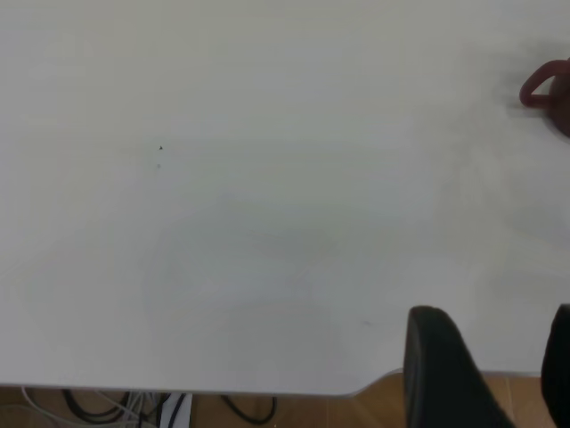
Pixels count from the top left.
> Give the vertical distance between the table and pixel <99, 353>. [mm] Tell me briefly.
Its height is 0 millimeters.
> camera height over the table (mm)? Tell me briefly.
The camera is at 452 millimeters.
